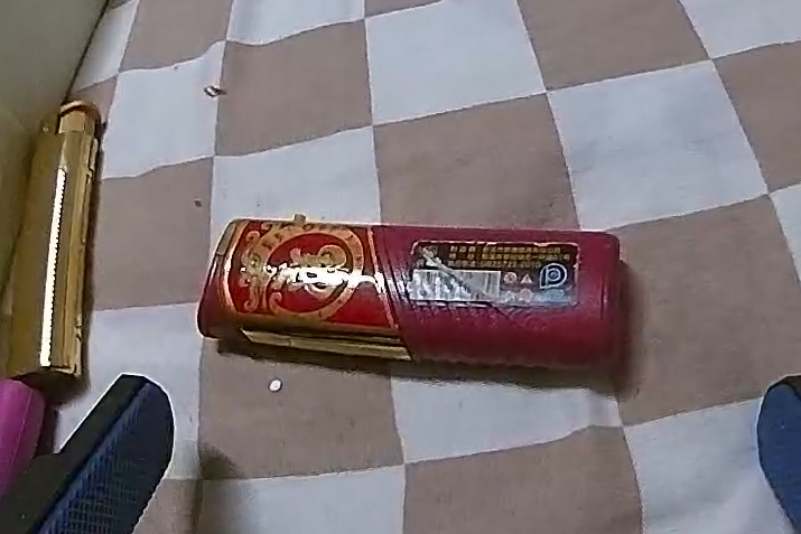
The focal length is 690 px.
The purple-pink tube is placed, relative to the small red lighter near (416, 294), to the left in this shot.
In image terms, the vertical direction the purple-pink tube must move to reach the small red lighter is up.
